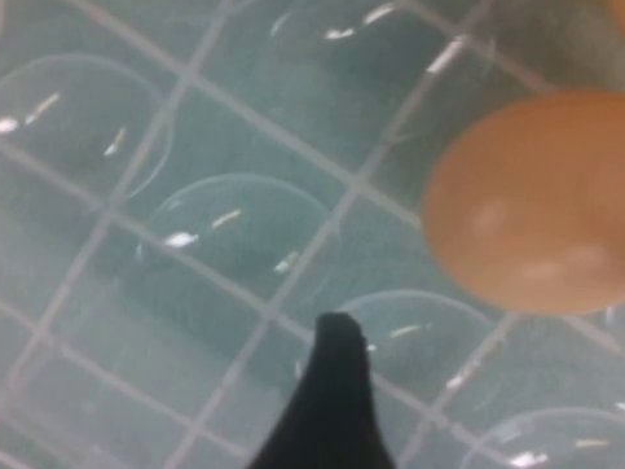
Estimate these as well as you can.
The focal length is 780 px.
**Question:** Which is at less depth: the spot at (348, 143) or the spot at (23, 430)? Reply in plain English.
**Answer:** The spot at (348, 143).

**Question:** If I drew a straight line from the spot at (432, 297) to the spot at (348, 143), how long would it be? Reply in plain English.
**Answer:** Around 4.3 centimetres, point to point.

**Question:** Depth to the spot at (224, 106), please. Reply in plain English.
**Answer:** I'd say 18.5 centimetres.

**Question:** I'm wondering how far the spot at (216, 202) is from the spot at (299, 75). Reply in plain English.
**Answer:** About 3.7 centimetres apart.

